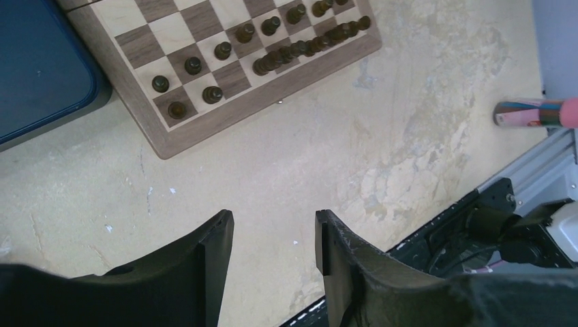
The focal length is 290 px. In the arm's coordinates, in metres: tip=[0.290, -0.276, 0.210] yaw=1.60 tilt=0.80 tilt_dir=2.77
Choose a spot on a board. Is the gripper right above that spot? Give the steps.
Board: pixel (141, 34)
Where the gripper would land: (220, 169)
Gap right in the image ≈ -0.071 m
Gap up in the image ≈ 0.129 m
Image right, in the arm's axes = (cos(yaw), sin(yaw)) = (cos(1.60), sin(1.60)) = (-0.029, 1.000)
Image up, in the arm's axes = (-sin(yaw), cos(yaw)) = (-1.000, -0.029)
Move = gap right × image right + gap up × image up = -0.071 × (-0.029, 1.000) + 0.129 × (-1.000, -0.029) = (-0.127, -0.075) m
Target = tip + move = (0.290, -0.276) + (-0.127, -0.075) = (0.163, -0.351) m
Length of the move = √((-0.127)² + (-0.075)²) = 0.147 m
Lined up (within 0.02 m)? 0.147 ≥ 0.02, so no
